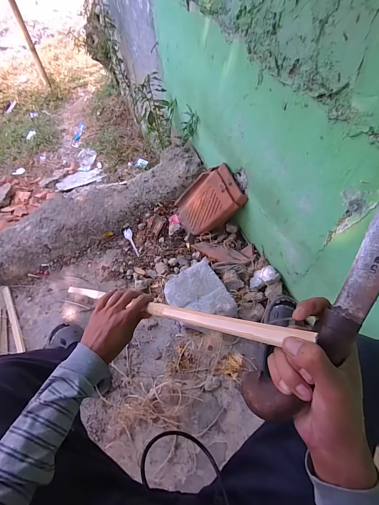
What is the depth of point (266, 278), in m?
0.981
